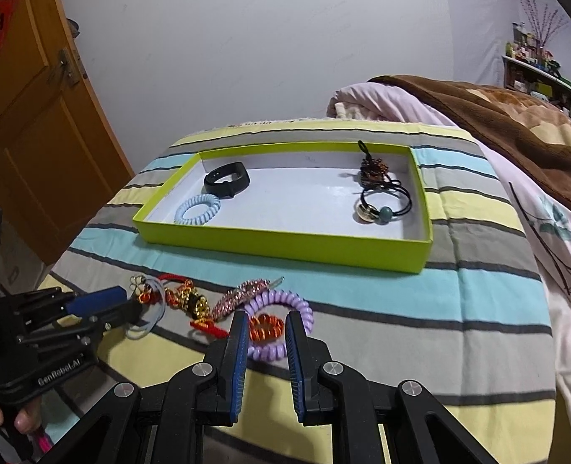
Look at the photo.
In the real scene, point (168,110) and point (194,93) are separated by 165mm, point to point.
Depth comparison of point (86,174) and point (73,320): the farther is point (86,174).
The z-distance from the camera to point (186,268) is 223mm.
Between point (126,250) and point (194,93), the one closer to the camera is point (126,250).
